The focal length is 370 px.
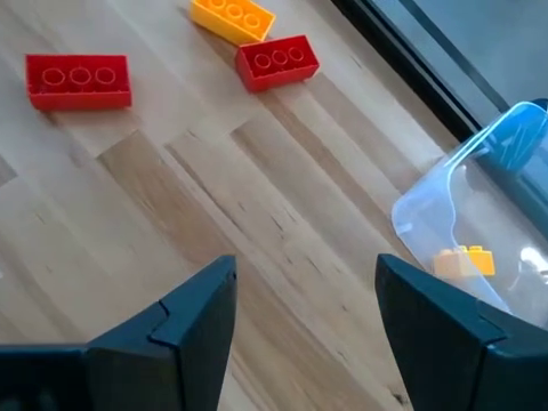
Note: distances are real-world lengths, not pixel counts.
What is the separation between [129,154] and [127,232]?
5.9 centimetres

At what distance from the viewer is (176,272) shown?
0.860ft

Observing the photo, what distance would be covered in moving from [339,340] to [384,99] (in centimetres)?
23.1

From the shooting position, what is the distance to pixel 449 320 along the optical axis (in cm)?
6.8

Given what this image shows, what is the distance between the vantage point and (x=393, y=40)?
14.28 inches

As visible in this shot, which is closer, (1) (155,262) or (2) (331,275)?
(1) (155,262)

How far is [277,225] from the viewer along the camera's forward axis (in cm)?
29.5

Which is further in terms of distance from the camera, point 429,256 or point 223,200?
point 429,256

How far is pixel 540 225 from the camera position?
1.213 feet

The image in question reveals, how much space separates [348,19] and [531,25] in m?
2.226

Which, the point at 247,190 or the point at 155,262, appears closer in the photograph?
the point at 155,262

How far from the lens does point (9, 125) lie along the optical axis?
255 mm

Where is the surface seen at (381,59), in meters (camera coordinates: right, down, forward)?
(0.110, -0.148, 0.376)

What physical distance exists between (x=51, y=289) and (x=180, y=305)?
0.208 meters

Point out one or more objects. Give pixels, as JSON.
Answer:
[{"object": "clear tray", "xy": [521, 217]}]

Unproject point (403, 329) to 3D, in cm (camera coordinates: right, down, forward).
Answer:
(3.1, 2.9, 8.7)

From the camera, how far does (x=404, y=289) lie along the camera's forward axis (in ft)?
0.280

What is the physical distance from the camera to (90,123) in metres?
0.272
